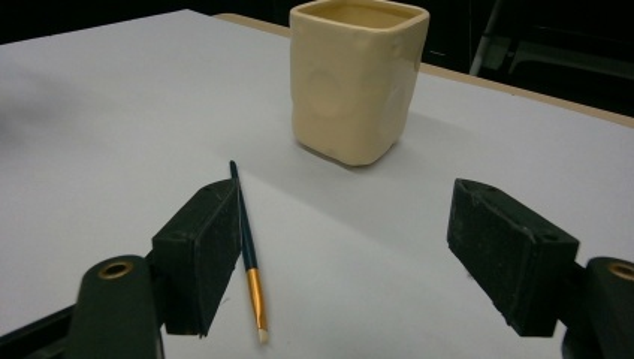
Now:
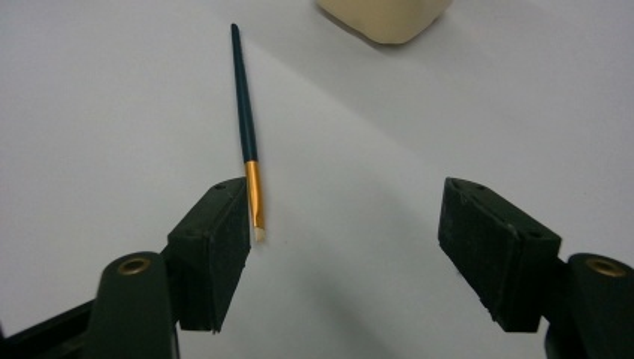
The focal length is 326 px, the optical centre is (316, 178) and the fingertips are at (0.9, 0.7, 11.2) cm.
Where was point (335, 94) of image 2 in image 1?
[320, 208]
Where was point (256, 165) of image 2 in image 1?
[256, 272]
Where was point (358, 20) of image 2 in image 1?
[332, 149]
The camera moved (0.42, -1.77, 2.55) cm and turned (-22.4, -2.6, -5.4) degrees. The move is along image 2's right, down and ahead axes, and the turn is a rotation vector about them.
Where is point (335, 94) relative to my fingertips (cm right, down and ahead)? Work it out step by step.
Same point in image 1: (320, 208)
Lens distortion: small, but the point shifts too little to triangulate reliably
Depth ≈ 19.9 cm
Right of the camera = (x − centre x) × depth / focal length = (335 − 316) × 19.9 / 326 = 1.2 cm
Down from the camera = (y − centre y) × depth / focal length = (94 − 178) × 19.9 / 326 = -5.1 cm
From the fingertips = (right, down, depth) − fingertips = (1.2, -5.1, 19.9) − (0.9, 0.7, 11.2) = (0.3, -5.8, 8.7) cm
Would closing now pinch that exact spot? no
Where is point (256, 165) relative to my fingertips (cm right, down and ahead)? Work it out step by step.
Same point in image 1: (256, 272)
Lens distortion: small
With the camera's turn undone = (256, 272) rotated by (22.4, 2.6, 5.4) degrees = (271, 137)
Shift in y = 137 − 165 = -28 px
Pixels from centre = 137 − 178 = -41 px
Depth = (focal length × move down − pixels from centre × move ahead) / shift = (326 × (-1.77) − (-41) × 2.55) / (-28) = (-577.02 − (-104.55)) / (-28) = -472.47 / (-28) = 16.9 cm
Right of the camera = (x − centre x) × depth / focal length = (256 − 316) × 16.9 / 326 = -3.1 cm
Down from the camera = (y − centre y) × depth / focal length = (165 − 178) × 16.9 / 326 = -0.7 cm
From the fingertips = (right, down, depth) − fingertips = (-3.1, -0.7, 16.9) − (0.9, 0.7, 11.2) = (-4.0, -1.4, 5.7) cm
Would closing now pinch that exact spot? no
